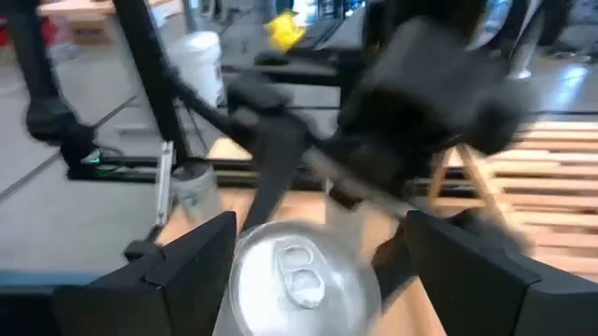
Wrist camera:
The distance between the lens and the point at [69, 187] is 188 cm.
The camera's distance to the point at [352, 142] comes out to 17 cm.
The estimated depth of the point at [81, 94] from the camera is 301 cm.
